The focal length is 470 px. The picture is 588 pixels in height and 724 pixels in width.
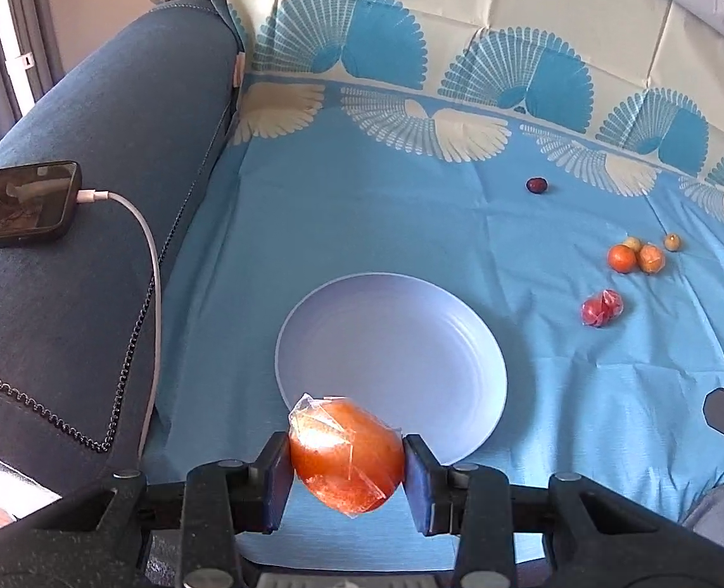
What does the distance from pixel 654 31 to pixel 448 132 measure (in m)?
0.43

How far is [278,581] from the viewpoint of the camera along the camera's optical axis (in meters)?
0.06

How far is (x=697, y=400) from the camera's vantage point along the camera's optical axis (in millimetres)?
425

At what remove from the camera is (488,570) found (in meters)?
0.06

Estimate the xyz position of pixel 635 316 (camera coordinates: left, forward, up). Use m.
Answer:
(-0.326, 0.496, -0.021)

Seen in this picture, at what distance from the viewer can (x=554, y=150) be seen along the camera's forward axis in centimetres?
70.3

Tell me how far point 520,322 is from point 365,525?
0.26m

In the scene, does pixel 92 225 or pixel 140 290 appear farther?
pixel 140 290

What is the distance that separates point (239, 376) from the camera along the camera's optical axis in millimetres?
374

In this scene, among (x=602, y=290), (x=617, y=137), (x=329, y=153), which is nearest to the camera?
(x=602, y=290)

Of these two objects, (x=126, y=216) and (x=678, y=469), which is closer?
(x=126, y=216)

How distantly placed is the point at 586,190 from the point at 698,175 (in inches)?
14.90

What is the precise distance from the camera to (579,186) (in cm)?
65.3

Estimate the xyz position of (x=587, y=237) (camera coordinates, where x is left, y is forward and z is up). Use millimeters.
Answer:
(-300, 576, 79)

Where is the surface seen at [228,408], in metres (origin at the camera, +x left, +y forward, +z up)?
(0.105, 0.353, -0.089)

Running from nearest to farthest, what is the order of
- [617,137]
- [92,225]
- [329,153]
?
1. [92,225]
2. [329,153]
3. [617,137]

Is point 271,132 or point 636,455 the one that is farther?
point 271,132

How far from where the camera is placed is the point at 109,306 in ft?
0.98

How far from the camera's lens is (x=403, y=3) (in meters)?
0.60

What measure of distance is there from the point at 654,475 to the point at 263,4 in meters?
0.76

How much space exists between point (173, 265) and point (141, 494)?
15.18 inches

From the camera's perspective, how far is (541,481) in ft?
1.15

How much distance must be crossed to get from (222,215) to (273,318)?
0.15 meters
